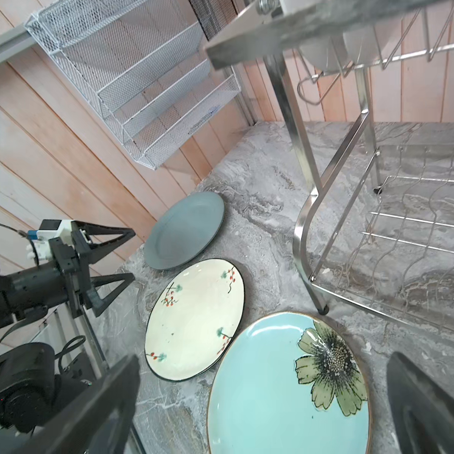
Measured at the fingertips, my distance to the pale blue plate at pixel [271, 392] is 274 mm.
